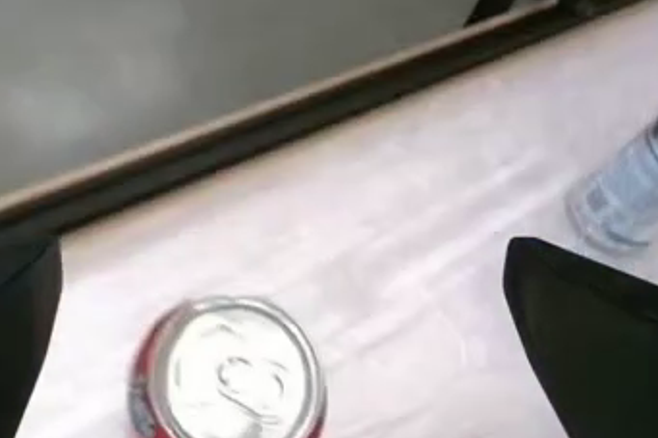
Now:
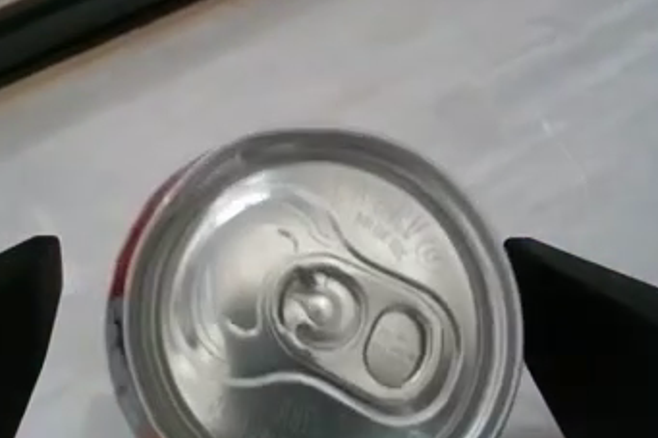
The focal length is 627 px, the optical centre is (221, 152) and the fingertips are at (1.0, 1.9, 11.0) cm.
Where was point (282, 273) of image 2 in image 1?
[221, 359]
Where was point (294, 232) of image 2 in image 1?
[226, 342]
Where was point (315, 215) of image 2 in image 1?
[235, 335]
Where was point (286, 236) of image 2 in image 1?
[222, 343]
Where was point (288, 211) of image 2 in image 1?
[224, 332]
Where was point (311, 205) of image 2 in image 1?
[234, 331]
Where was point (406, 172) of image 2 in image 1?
[279, 318]
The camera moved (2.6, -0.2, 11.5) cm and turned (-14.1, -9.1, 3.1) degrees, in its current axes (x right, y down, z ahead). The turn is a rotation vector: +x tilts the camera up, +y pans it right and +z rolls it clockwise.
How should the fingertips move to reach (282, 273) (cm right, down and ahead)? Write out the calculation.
Match in image 1: (221, 359)
Lens distortion: small
Without the rotation = (221, 359) rotated by (14.1, 9.1, -3.1) degrees = (326, 196)
Shift in y = 196 - 273 = -77 px
Pixels from centre = 196 - 152 = 44 px
Depth = (focal length * move down - pixels from centre * move ahead) / shift = (627 * (-0.2) - 44 * 11.5) / (-77) = (-125.4 - 506) / (-77) = -631.4 / (-77) = 8.2 cm
Right of the camera = (x - centre x) * depth / focal length = (282 - 221) * 8.2 / 627 = 0.8 cm
Down from the camera = (y - centre y) * depth / focal length = (273 - 152) * 8.2 / 627 = 1.6 cm
Offset = (right, down, depth) - fingertips = (0.8, 1.6, 8.2) - (1.0, 1.9, 11.0) = (-0.2, -0.3, -2.8) cm
Would the fingertips close on that exact spot? maybe
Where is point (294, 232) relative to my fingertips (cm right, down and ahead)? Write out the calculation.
Match in image 1: (226, 342)
Lens distortion: small
Without the rotation = (226, 342) rotated by (14.1, 9.1, -3.1) degrees = (331, 180)
Shift in y = 180 - 232 = -52 px
Pixels from centre = 180 - 152 = 28 px
Depth = (focal length * move down - pixels from centre * move ahead) / shift = (627 * (-0.2) - 28 * 11.5) / (-52) = (-125.4 - 322) / (-52) = -447.4 / (-52) = 8.6 cm
Right of the camera = (x - centre x) * depth / focal length = (294 - 221) * 8.6 / 627 = 1.0 cm
Down from the camera = (y - centre y) * depth / focal length = (232 - 152) * 8.6 / 627 = 1.1 cm
Offset = (right, down, depth) - fingertips = (1.0, 1.1, 8.6) - (1.0, 1.9, 11.0) = (0.0, -0.8, -2.4) cm
Would the fingertips close on that exact spot? maybe
